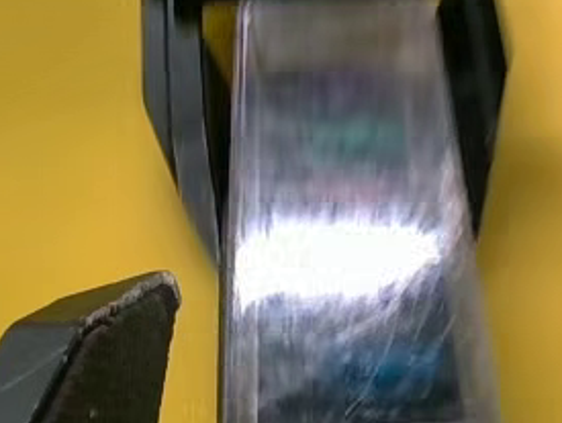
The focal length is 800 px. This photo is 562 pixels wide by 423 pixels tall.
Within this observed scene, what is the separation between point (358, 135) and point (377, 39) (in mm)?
22

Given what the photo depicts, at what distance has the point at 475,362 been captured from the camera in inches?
4.35

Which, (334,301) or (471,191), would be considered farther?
(471,191)

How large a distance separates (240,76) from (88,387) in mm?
84

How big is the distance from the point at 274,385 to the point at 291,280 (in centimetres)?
1.7

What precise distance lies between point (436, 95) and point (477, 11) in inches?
1.62

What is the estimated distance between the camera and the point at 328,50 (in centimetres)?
14.8

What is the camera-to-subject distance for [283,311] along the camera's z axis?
0.391ft

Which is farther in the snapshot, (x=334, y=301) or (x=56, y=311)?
(x=334, y=301)

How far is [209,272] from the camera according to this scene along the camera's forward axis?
0.535 ft

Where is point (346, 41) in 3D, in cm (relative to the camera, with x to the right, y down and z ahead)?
(1.2, -3.1, 14.9)

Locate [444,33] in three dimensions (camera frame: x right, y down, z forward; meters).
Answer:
(0.037, -0.039, 0.176)

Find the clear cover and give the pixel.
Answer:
(358, 297)

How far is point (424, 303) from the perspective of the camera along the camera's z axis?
117 millimetres

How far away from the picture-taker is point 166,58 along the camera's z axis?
6.95 inches

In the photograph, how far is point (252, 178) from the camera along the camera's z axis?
136mm

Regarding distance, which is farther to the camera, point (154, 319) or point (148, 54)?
point (148, 54)

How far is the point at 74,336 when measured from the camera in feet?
0.25
